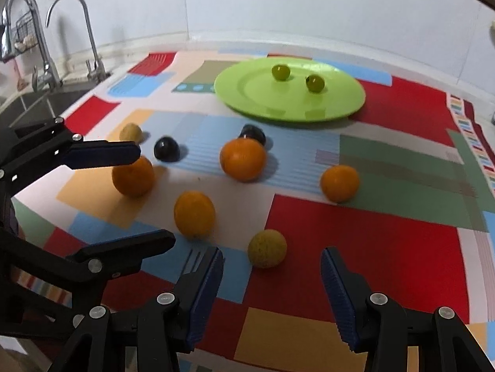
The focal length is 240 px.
On the horizontal interval spanning the centers of the dark fruit @ (166, 147) and the small yellow speckled fruit @ (266, 247), which end, right or left, is the small yellow speckled fruit @ (266, 247) at? right
Would taping a card over the right half of the image leave the dark fruit @ (166, 147) mostly uncovered? yes
